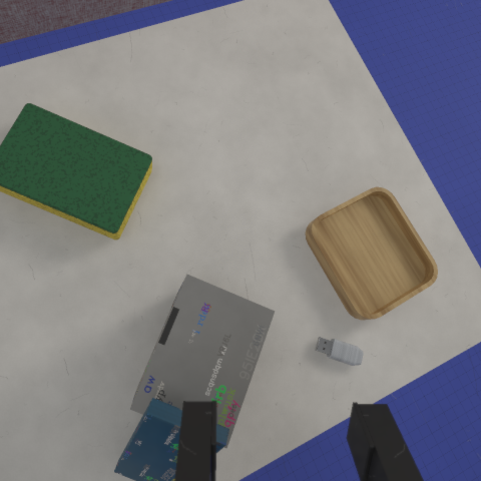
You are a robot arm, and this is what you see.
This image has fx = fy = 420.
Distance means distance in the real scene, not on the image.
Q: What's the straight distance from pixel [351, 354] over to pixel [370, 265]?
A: 8 centimeters
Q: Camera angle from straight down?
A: 18 deg
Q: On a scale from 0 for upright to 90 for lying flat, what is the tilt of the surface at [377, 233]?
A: 90 deg
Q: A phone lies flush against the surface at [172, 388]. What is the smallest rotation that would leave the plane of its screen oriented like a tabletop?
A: 0 deg
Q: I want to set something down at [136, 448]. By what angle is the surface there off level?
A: 61 deg
